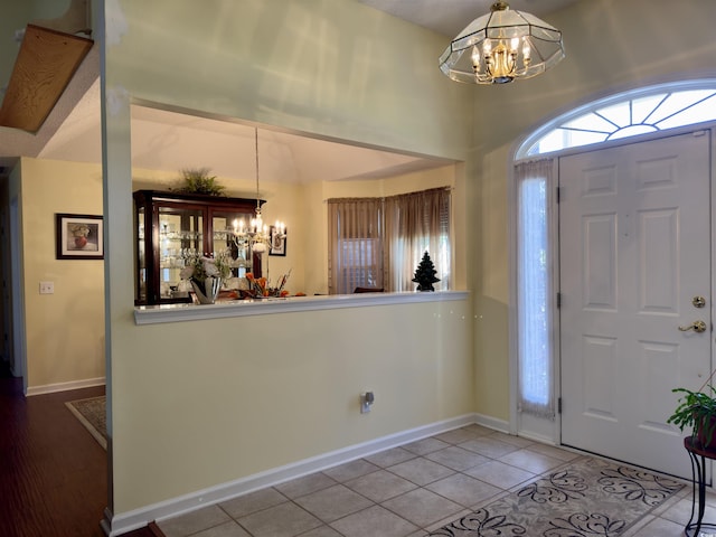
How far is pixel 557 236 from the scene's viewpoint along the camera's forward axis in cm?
368

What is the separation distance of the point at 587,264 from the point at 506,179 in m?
0.95

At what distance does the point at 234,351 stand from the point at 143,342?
528mm

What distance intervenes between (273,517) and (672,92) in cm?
353

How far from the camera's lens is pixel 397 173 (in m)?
5.92

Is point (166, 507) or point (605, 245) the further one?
point (605, 245)

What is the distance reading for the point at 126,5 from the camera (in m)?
2.54

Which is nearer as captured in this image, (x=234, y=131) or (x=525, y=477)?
(x=525, y=477)

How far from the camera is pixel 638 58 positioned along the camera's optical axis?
3197mm

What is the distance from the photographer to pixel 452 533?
2.49 metres

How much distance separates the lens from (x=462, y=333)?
4230mm

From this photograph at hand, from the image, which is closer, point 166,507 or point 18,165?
point 166,507

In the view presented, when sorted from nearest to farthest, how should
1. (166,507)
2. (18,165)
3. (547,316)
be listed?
(166,507) → (547,316) → (18,165)

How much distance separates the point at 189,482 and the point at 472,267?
8.97 ft

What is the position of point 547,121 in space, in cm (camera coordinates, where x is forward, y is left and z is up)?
(371, -143, 111)

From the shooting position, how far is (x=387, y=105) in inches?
146

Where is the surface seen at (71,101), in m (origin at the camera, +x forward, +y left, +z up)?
(3.49, 2.04, 1.19)

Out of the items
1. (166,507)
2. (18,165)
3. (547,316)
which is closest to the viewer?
(166,507)

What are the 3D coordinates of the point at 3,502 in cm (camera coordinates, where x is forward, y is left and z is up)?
(284, 204, -135)

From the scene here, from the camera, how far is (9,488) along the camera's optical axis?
304 cm

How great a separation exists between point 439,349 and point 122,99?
2884mm

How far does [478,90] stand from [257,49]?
2071 mm

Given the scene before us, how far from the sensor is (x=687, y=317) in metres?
3.02
